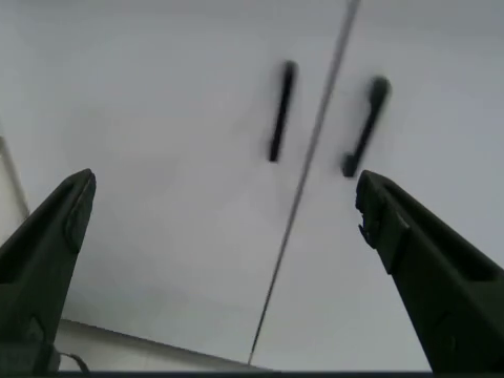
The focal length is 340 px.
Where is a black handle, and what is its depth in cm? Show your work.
Position in the image: (282, 110)
Endpoints: (274, 160), (291, 61)
Size in pixels = √((291 - 274)² + (160 - 61)²) = 100 px
Real size ≈ 10.9 cm
Distance from the camera = focal length · real size / size in pixels = 340 · 10.9 / 100 = 37.1 cm
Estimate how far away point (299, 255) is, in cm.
50.6
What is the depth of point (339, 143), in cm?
38.7
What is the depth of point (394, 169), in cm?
39.4
